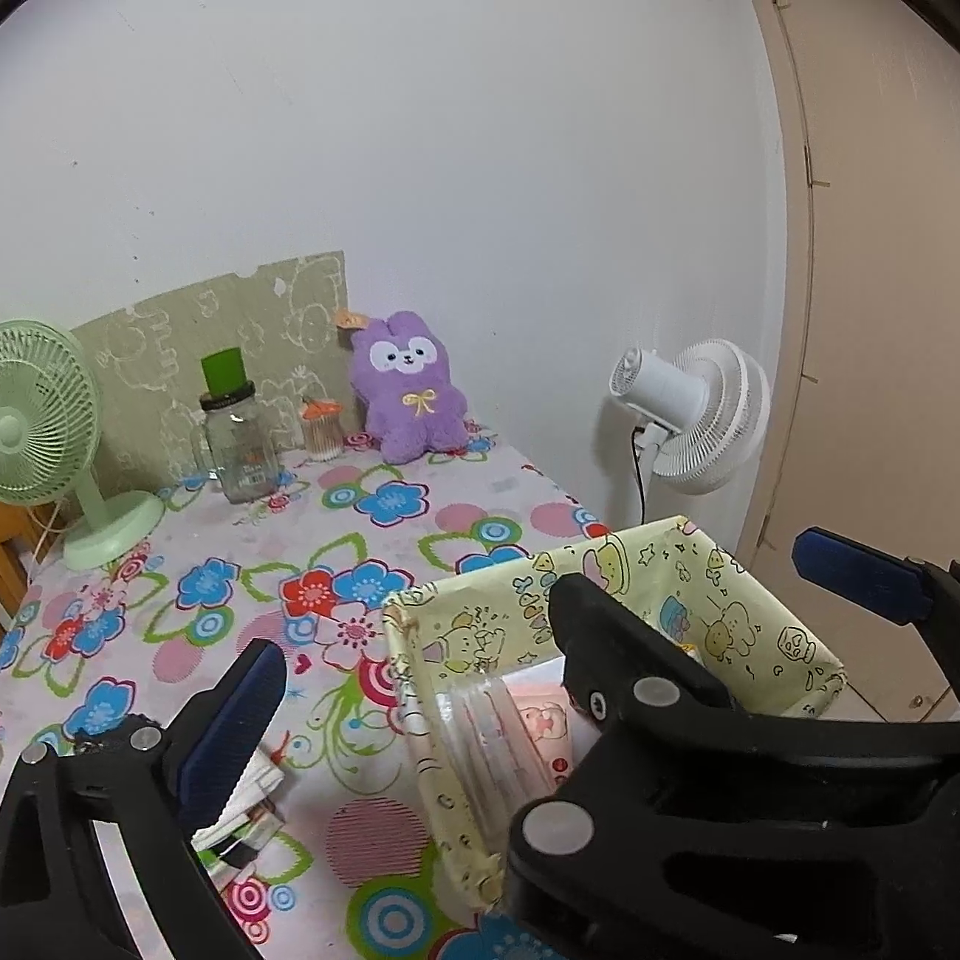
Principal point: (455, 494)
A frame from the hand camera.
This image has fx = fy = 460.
(1) I need the 3D location of the purple plush in the camera's coordinate frame (x right, y down, z forward). What is it in centimetres?
Solution: (-8.3, -19.6, 56.7)
